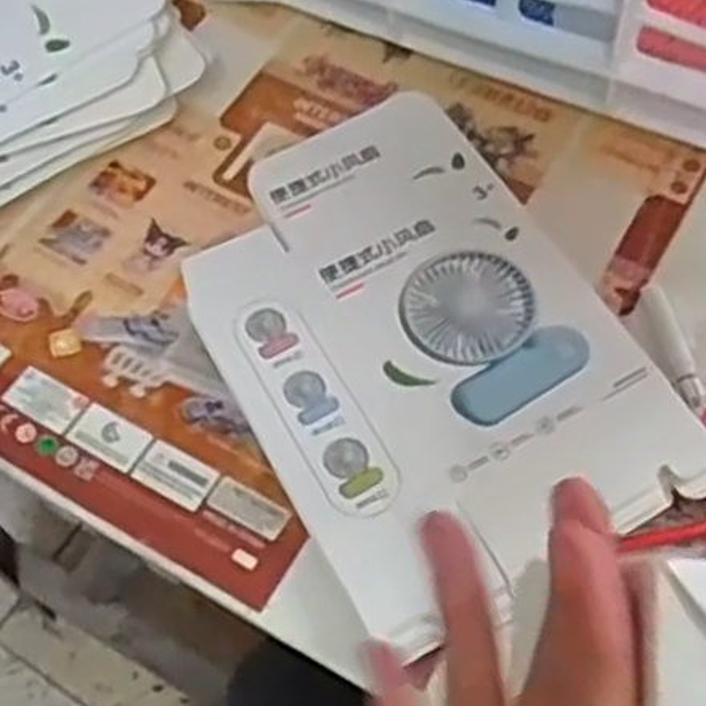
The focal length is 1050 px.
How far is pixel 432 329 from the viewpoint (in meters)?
0.489

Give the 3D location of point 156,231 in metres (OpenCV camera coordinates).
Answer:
(-0.102, -0.063, 0.545)

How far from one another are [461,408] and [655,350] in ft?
0.317

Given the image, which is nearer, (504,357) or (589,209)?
(504,357)

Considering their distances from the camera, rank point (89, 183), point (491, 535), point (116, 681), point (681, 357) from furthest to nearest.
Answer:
1. point (116, 681)
2. point (89, 183)
3. point (681, 357)
4. point (491, 535)

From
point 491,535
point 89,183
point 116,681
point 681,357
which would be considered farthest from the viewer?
point 116,681

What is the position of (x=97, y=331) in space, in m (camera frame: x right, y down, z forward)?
(-0.126, -0.011, 0.514)

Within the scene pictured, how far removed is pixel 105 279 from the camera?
0.529 m

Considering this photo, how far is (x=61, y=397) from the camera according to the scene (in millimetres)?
495

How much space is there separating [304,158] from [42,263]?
14.6 cm

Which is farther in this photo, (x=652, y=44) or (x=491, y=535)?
(x=652, y=44)

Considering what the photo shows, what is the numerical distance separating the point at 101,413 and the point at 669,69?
317 millimetres

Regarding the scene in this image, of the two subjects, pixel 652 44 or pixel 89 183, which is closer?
pixel 652 44

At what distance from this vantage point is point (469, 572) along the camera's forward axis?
24.1 centimetres

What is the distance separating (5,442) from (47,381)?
36mm

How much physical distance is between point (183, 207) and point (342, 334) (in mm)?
124

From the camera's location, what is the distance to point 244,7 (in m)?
0.622

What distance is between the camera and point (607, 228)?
52.4 cm

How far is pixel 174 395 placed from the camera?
19.46 inches

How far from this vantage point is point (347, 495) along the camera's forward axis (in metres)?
0.446

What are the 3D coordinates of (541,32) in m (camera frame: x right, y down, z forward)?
(0.095, -0.161, 0.524)

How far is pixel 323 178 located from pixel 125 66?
114mm

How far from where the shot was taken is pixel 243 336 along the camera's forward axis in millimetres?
494
